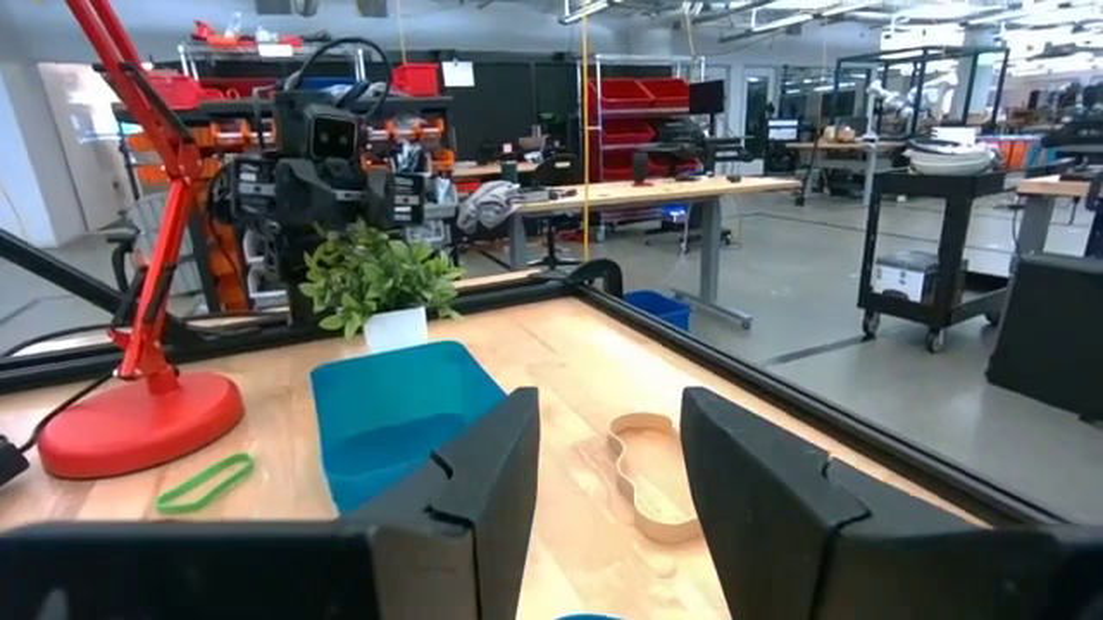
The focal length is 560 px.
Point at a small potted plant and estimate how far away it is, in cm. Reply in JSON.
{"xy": [381, 278], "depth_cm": 56.1}
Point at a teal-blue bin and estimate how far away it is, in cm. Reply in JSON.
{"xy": [400, 398], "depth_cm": 49.2}
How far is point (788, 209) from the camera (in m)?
5.957
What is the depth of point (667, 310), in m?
2.909
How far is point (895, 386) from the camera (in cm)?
231.6
